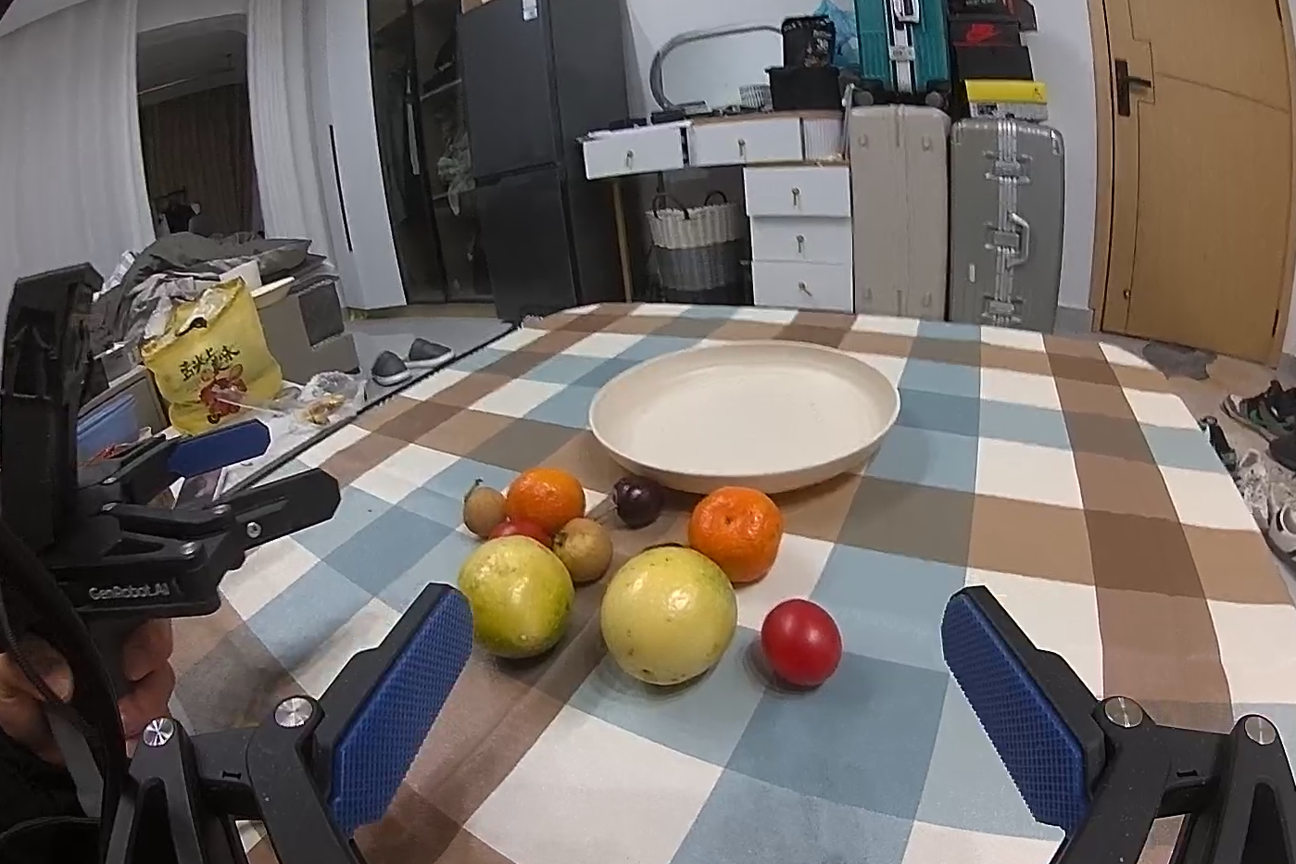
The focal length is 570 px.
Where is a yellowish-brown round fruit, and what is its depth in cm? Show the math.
Position in the image: (668, 615)
Edges: (611, 581), (724, 651)
Apparent span = √((724 − 611)² + (651 − 581)²) = 133 px
Real span ≈ 5.7 cm
Depth = focal length × real span / apparent span = 570 × 5.7 / 133 = 24.4 cm
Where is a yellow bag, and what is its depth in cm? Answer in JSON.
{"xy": [235, 373], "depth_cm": 90.3}
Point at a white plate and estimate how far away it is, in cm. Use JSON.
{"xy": [761, 415], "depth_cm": 46.5}
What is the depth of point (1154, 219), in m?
1.878
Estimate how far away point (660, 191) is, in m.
2.577
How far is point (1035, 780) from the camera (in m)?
0.066
